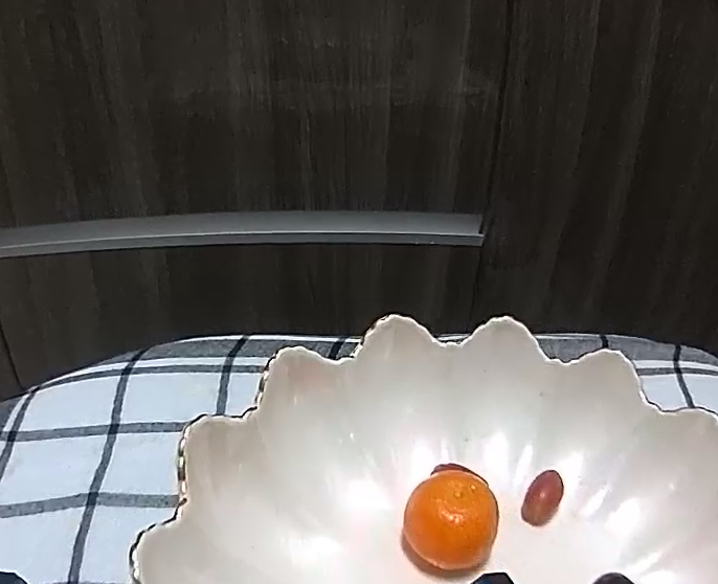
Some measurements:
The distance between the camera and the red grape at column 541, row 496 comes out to 0.298 m.
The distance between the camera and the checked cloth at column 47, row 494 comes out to 0.294 m.
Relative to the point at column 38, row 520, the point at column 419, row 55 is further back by 0.342 m.
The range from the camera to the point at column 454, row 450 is 0.330 m.
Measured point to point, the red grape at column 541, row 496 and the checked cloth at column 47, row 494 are 0.254 m apart.
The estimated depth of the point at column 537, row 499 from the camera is 0.298 m.
